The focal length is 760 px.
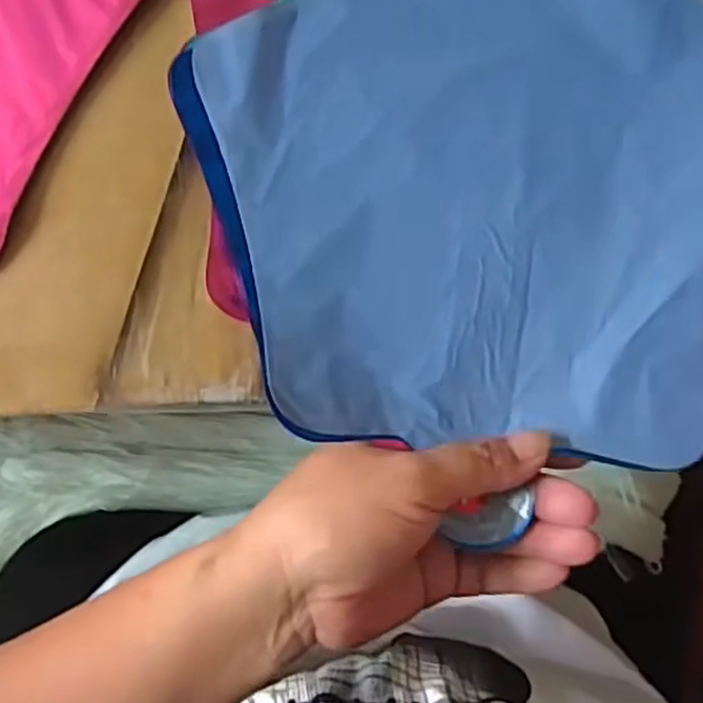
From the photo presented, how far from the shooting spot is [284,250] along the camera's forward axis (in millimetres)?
299

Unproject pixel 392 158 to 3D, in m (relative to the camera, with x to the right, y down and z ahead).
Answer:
(0.014, -0.078, 0.313)

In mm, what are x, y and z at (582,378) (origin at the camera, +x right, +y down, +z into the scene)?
(84, 10, 304)

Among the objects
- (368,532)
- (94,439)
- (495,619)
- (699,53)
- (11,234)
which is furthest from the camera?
(94,439)

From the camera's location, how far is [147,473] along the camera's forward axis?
1.593 feet

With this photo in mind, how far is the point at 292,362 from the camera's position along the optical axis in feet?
0.94

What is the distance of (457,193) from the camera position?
0.31 m

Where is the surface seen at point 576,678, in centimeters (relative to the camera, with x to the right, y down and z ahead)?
(9.2, 14.0, 34.0)

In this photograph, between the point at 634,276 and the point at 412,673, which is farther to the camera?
the point at 634,276

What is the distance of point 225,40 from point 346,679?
0.25 m

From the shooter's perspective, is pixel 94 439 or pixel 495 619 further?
pixel 94 439

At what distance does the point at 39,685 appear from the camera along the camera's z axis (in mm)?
249

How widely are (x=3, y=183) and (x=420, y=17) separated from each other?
0.18 m

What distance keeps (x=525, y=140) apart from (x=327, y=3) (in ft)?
0.32

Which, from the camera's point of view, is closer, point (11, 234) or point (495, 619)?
point (11, 234)

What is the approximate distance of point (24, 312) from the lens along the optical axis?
289 millimetres

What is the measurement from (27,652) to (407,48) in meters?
0.28

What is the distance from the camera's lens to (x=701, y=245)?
1.020 feet

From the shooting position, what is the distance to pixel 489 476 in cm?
27.8

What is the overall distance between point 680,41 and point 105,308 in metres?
0.25

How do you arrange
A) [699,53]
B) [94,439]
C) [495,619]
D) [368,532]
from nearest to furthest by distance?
[368,532], [699,53], [495,619], [94,439]

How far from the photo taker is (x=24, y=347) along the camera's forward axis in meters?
0.29
